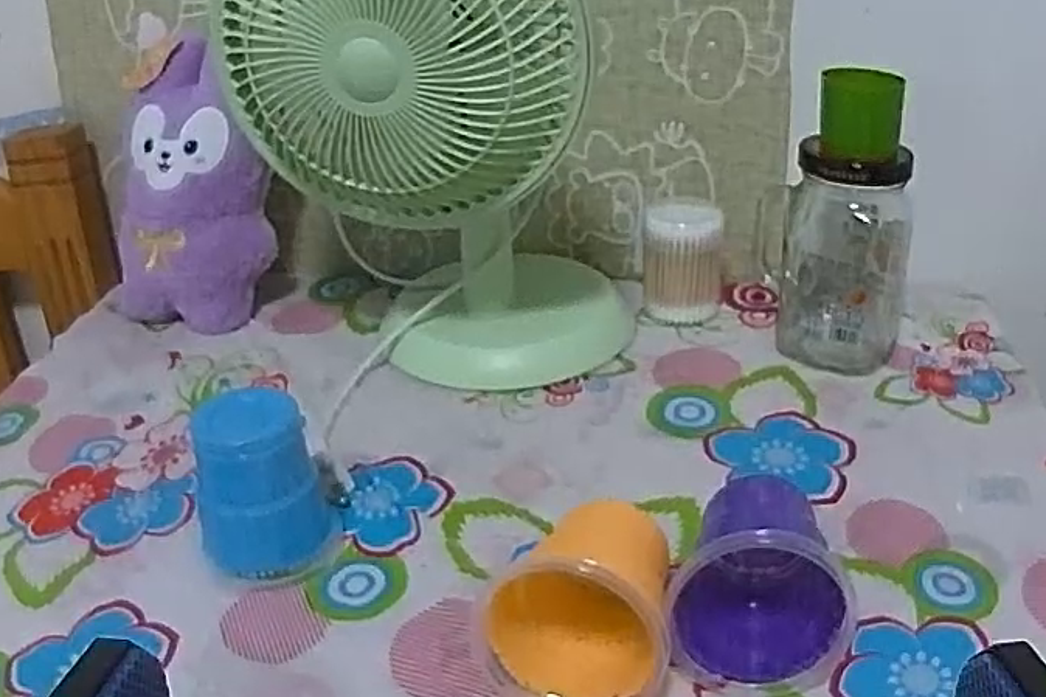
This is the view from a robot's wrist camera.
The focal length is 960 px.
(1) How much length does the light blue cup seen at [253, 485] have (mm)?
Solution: 93 millimetres.
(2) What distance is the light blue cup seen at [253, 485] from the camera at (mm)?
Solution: 420 millimetres.
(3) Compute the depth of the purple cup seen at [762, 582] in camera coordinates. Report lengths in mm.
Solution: 428 millimetres.
